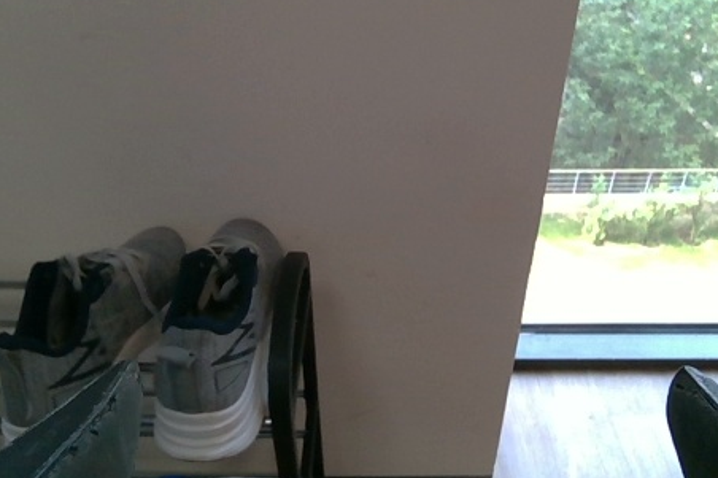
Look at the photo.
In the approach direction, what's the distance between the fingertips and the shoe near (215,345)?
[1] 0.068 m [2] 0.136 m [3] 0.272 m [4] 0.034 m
[3] 0.272 m
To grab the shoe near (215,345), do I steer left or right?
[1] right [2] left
[2] left
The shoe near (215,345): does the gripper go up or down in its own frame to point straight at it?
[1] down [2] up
[1] down
